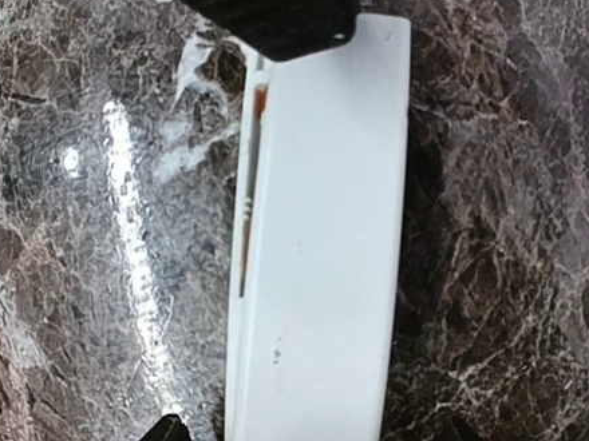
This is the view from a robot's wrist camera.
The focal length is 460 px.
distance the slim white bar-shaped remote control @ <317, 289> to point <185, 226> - 0.05 meters
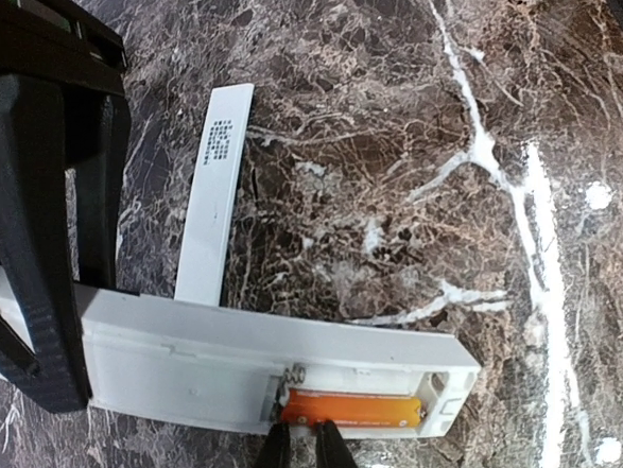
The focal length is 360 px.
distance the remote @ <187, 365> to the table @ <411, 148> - 0.14 meters
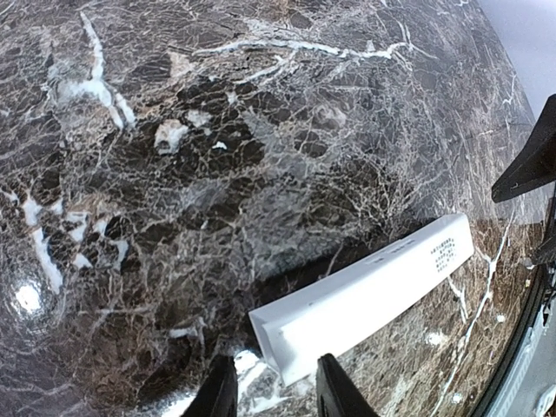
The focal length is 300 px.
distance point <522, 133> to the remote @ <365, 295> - 0.43 meters
